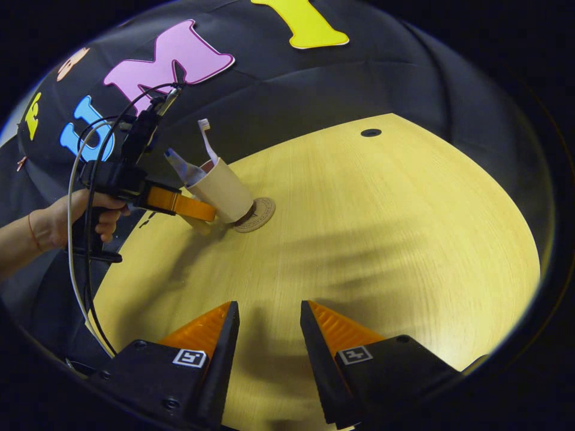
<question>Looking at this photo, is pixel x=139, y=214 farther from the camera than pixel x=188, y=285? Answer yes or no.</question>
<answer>yes</answer>
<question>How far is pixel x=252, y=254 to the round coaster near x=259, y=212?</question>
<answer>roughly 10.0 cm</answer>
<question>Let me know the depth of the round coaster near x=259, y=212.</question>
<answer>roughly 34.9 cm</answer>
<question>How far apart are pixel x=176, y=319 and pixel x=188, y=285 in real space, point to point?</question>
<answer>roughly 7.2 cm</answer>
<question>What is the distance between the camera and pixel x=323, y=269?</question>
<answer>roughly 21.6 cm</answer>
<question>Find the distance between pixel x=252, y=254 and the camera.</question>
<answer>roughly 27.8 cm</answer>
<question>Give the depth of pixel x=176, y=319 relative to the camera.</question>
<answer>roughly 22.2 cm</answer>
